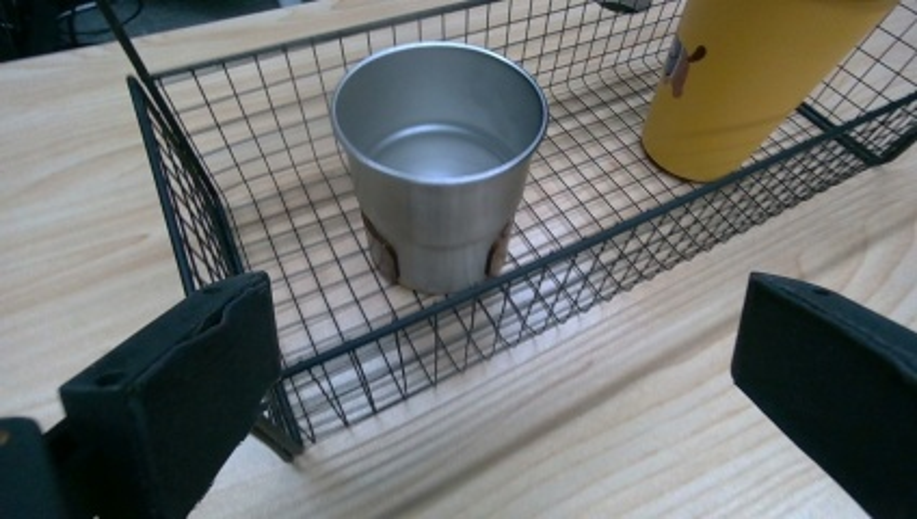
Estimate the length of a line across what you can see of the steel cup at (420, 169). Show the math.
Actual size: about 10.5 cm
Edges: (386, 277), (462, 44)
Size in pixels = sqrt((462 - 386)^2 + (277 - 44)^2) = 245 px
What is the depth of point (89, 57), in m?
0.308
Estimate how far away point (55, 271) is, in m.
0.221
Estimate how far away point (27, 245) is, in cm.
22.8
